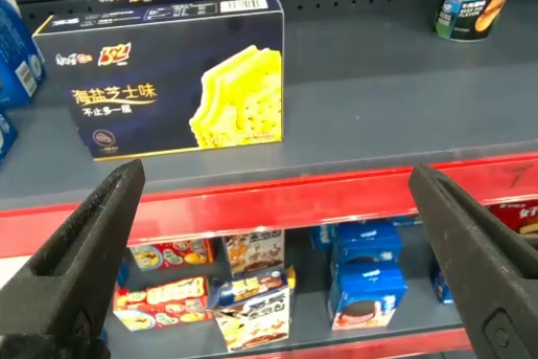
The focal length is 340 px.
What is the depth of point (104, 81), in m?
0.207
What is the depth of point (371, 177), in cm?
22.6
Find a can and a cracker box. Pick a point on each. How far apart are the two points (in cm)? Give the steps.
Can: at (466, 16), depth ~ 35.7 cm
Cracker box: at (167, 69), depth ~ 20.3 cm
Difference in the image plane ~ 30.4 cm
Depth difference = 35.7 - 20.3 = 15.4 cm
Straight-line distance = sqrt(difference in the image plane**2 + depth difference**2) = sqrt(30.4**2 + 15.4**2) = 34.1 cm
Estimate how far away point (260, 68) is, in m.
0.206
